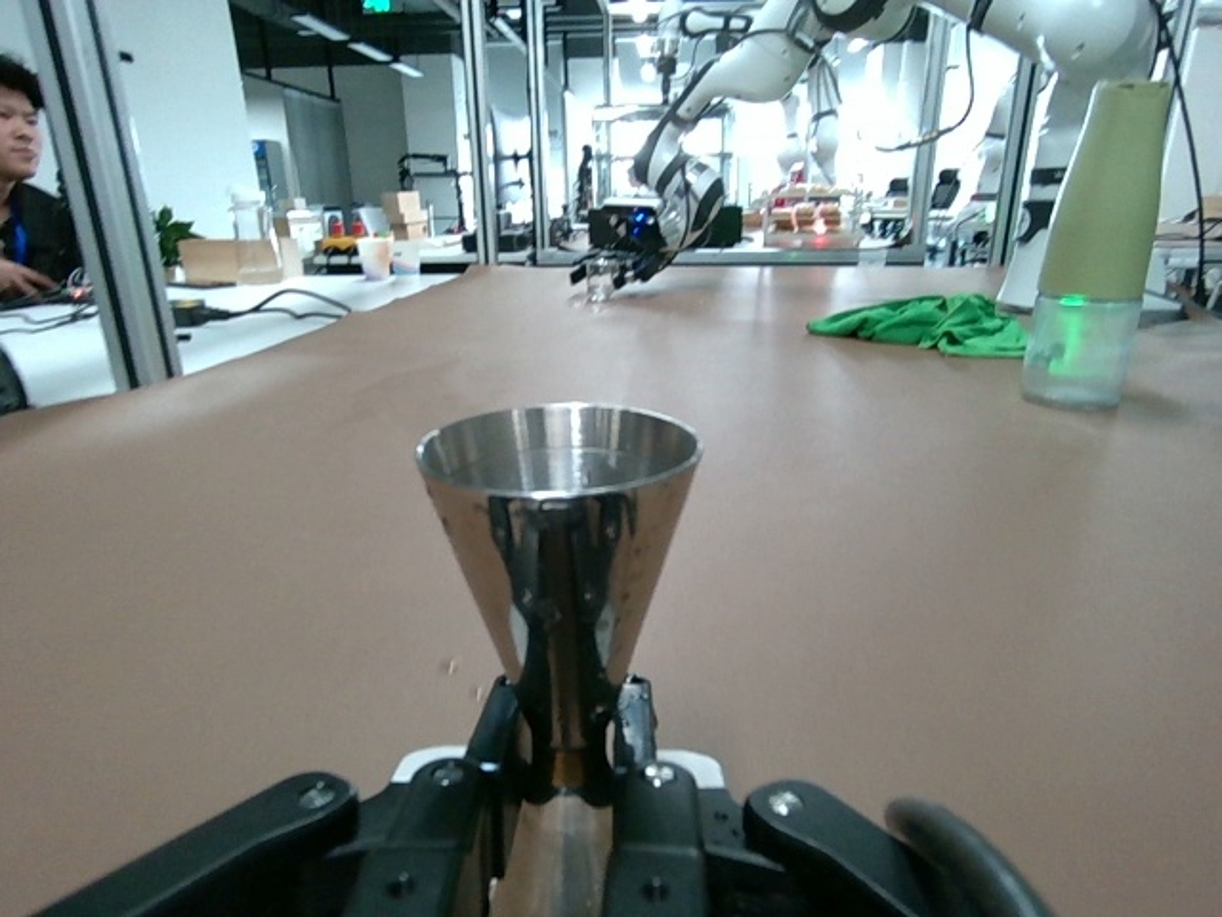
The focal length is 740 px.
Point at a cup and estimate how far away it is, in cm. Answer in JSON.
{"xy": [1079, 344], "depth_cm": 56.2}
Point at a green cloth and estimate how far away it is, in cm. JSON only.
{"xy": [965, 325], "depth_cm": 81.6}
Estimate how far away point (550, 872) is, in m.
0.14
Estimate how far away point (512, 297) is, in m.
1.27
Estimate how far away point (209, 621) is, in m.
0.30
